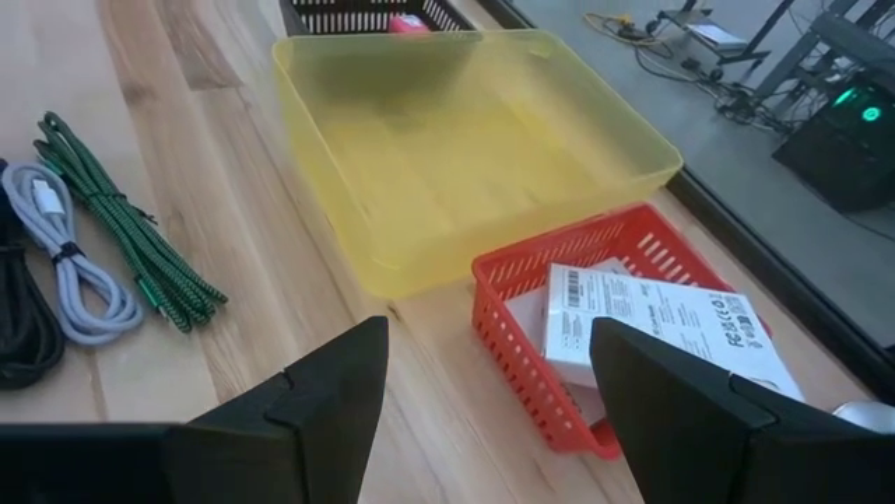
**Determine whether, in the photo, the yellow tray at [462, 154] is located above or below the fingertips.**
The yellow tray at [462, 154] appears above the fingertips in the photo.

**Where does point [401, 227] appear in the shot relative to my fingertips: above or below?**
In the shot, point [401, 227] is above the fingertips.

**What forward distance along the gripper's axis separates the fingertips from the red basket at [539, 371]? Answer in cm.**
8.9 centimeters.

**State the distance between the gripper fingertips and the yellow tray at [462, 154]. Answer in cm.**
It measures 29.0 centimeters.

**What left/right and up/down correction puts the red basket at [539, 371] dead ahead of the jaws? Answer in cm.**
You'd go 3.3 centimeters to the right and 7.3 centimeters down.

